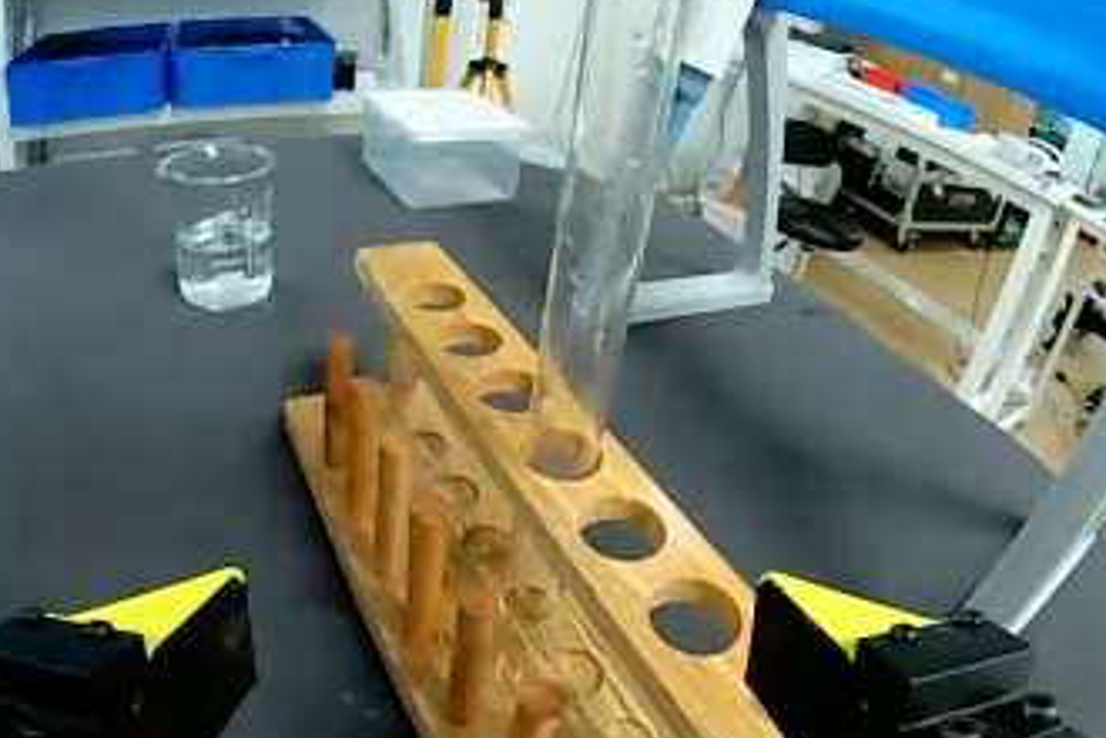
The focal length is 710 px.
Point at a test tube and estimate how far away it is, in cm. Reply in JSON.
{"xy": [631, 21], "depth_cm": 13.2}
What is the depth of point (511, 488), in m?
0.181
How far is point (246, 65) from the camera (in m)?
1.550
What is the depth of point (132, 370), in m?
0.331
